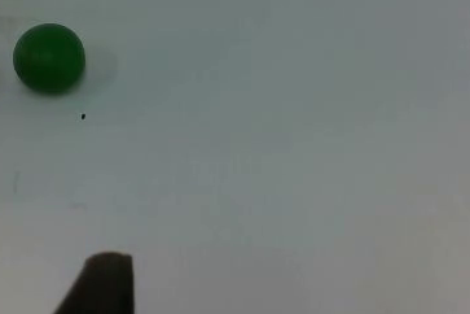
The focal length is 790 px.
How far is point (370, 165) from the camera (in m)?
0.464
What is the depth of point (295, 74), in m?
0.511
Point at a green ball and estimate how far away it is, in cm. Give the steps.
Pixel: (49, 57)
Endpoints: (13, 59), (84, 59)
Size in the image = 84 - 13 = 71 px
True size: about 4.3 cm
Depth = focal length * true size / size in the image = 790 * 4.3 / 71 = 47.8 cm
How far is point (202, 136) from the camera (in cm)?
47.7
